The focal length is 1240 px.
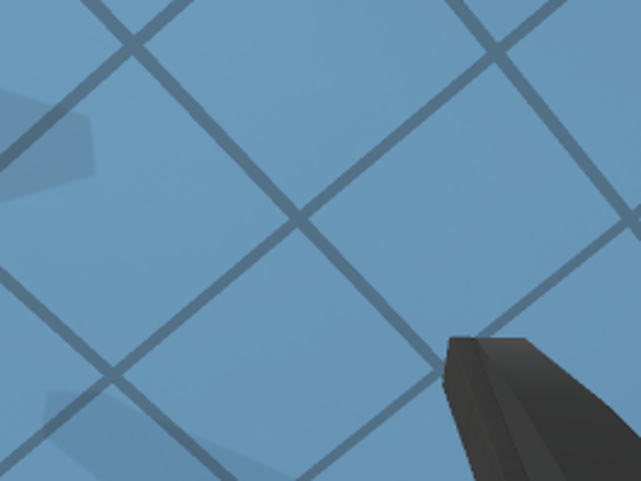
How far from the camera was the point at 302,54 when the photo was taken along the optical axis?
0.137m

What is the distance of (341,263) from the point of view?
5.91 inches

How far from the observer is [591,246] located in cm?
15.8

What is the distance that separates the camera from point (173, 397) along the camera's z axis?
15.2cm

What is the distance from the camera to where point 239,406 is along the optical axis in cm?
15.5
